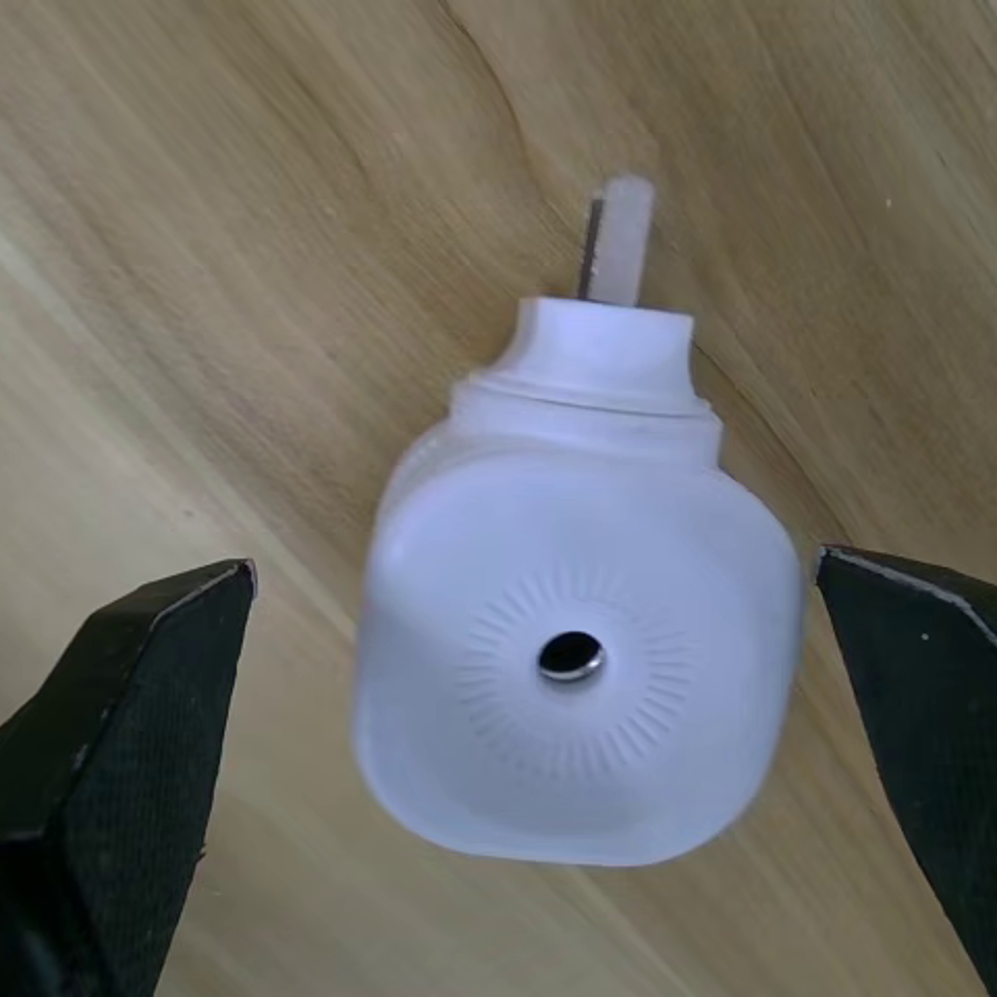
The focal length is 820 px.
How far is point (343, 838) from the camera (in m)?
0.14
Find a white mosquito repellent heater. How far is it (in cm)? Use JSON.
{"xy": [574, 657], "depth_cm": 9.0}
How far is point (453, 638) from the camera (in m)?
0.09
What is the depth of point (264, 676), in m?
0.13
